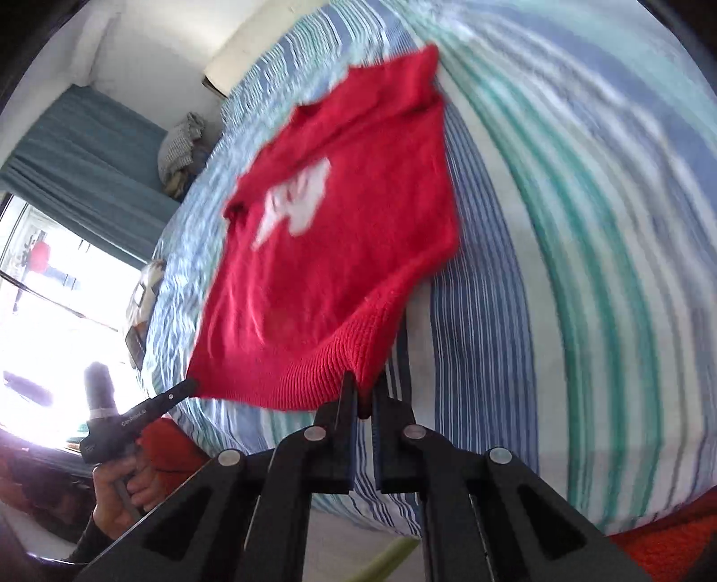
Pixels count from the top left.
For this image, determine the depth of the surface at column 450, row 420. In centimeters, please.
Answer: It's roughly 11.8 cm from the lens.
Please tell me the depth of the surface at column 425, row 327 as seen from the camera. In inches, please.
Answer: 5.6 in.
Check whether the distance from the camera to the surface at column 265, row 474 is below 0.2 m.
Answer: yes
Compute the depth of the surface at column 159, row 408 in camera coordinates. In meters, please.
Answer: Looks like 0.249 m.
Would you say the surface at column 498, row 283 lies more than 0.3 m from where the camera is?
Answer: no
